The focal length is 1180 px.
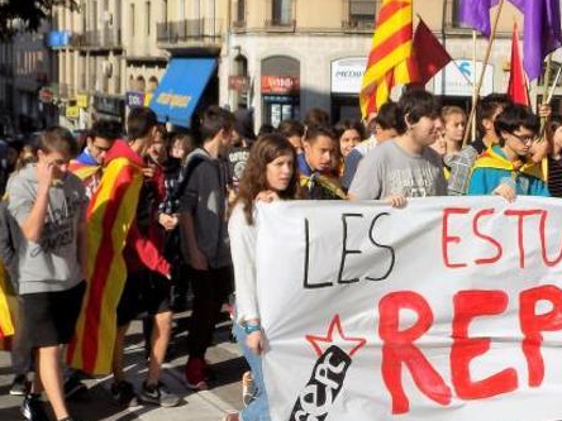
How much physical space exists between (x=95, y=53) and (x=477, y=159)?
56.3 m

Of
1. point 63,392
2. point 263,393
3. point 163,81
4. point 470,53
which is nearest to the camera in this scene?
point 263,393

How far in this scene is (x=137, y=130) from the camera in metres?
7.43

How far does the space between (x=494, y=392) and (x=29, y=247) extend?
2533 millimetres

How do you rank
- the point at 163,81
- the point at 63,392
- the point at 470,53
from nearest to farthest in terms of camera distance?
the point at 63,392
the point at 470,53
the point at 163,81

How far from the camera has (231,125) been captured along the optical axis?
7418 mm

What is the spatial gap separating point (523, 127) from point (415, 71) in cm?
545

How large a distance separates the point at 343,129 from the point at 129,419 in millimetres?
4075

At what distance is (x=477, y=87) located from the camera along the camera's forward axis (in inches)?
411

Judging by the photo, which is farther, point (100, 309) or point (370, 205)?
point (100, 309)

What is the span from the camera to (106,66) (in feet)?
192

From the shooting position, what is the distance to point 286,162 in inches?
228

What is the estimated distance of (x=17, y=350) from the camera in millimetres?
6766

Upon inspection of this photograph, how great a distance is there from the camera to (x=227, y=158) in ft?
25.7

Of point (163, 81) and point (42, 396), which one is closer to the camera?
point (42, 396)

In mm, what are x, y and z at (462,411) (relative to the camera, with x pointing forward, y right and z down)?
(5987, 923, 1024)

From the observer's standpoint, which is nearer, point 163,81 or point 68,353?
point 68,353

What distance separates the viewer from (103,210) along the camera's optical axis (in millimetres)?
7203

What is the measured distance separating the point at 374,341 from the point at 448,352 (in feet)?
1.53

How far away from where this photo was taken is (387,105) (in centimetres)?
812

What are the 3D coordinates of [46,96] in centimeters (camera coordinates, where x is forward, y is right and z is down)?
(5294, -1028, -501)

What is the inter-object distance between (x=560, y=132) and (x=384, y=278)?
7.12ft

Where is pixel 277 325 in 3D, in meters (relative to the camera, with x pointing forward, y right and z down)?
(5.50, -0.01, 0.53)
